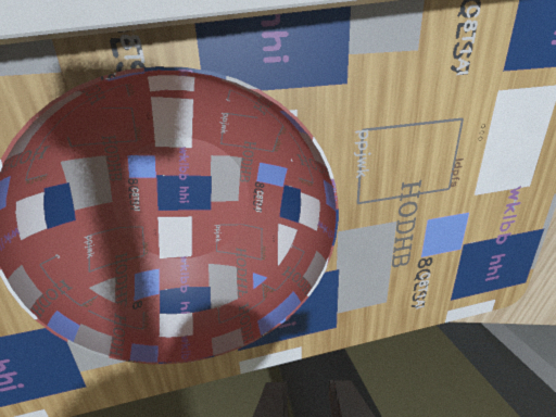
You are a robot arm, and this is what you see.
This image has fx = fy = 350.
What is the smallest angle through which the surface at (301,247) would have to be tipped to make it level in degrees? Roughly 57°
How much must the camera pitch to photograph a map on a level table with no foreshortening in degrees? Roughly 29°
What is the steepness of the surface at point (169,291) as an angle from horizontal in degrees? Roughly 37°
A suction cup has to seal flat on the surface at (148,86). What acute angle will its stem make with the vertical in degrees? Roughly 54°
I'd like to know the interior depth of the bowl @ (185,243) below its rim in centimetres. Roughly 3.8 centimeters
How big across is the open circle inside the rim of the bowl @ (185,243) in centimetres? Roughly 12.1 centimeters
